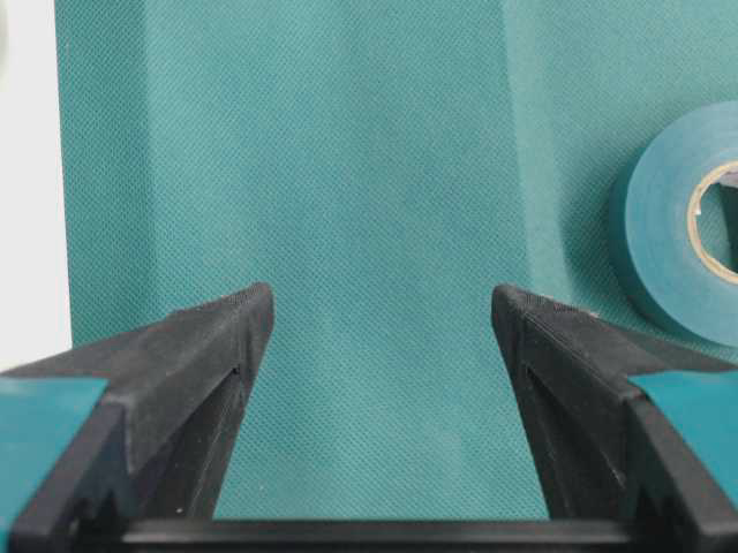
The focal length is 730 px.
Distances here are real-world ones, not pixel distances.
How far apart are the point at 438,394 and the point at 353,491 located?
0.04m

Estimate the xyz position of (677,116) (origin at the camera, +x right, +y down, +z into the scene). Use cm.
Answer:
(10.2, -4.9, 23.2)

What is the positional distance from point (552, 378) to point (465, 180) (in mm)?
115

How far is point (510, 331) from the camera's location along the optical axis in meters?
0.15

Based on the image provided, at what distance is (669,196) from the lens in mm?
210

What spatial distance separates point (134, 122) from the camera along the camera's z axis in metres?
0.23

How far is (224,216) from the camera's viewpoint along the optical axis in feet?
0.75

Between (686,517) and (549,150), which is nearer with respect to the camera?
(686,517)

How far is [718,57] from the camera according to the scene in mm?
234

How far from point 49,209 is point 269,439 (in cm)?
9.9

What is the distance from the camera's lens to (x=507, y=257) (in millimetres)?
228

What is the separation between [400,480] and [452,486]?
0.051ft

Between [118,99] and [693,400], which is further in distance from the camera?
[118,99]

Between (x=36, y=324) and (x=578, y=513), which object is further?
(x=36, y=324)

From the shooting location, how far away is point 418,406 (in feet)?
0.73

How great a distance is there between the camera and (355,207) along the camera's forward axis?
0.23m

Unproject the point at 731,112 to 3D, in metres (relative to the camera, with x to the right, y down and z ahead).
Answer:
(0.109, -0.046, 0.212)
